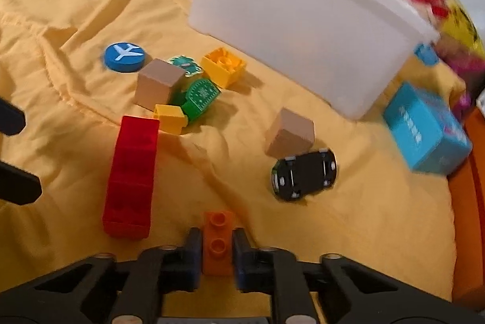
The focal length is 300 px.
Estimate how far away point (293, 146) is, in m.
0.219
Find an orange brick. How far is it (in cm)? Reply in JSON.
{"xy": [218, 223], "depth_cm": 14.1}
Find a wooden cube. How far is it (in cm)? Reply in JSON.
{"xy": [160, 78], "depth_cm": 20.9}
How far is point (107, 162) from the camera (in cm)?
18.0
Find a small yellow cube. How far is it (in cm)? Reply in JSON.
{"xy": [172, 117], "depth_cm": 20.1}
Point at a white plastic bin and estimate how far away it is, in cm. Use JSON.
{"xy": [306, 15], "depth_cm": 25.9}
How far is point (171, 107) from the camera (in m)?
0.207
